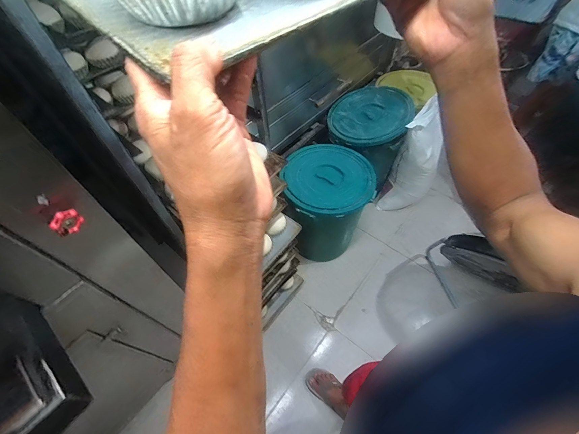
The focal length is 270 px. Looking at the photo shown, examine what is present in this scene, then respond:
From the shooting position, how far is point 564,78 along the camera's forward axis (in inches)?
58.03

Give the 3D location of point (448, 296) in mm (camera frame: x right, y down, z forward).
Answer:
(816, 410, 1382)

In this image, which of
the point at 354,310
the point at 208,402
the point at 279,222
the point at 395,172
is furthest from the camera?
the point at 395,172

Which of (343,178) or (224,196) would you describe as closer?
(224,196)

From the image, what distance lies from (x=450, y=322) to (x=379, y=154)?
0.921m

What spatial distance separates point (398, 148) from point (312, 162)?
0.451 metres

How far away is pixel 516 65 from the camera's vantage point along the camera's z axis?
1.681 metres

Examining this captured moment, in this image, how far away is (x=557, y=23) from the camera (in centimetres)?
136.1

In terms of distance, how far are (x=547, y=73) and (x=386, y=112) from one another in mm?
1017

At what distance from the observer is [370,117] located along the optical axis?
137.6cm

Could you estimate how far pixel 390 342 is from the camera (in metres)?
1.307

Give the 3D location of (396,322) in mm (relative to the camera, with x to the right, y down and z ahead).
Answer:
(544, 537, 1362)

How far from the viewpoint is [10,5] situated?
322 mm

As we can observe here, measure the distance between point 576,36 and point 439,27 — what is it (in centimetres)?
187.9

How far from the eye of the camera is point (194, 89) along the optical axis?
133 millimetres

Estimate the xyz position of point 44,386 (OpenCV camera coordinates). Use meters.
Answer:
(-0.375, 0.260, 0.412)

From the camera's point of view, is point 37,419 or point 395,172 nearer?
point 37,419

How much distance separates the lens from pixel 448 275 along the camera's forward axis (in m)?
1.424

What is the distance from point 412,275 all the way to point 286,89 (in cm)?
127.4

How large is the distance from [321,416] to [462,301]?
87.6cm

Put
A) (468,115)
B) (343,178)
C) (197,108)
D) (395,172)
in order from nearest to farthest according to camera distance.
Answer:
(197,108)
(468,115)
(343,178)
(395,172)

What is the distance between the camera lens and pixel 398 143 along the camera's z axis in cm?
132.7

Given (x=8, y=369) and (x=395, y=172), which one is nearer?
(x=8, y=369)
